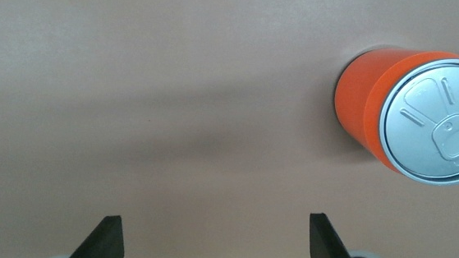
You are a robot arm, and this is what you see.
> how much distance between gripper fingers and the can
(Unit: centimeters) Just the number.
34.0
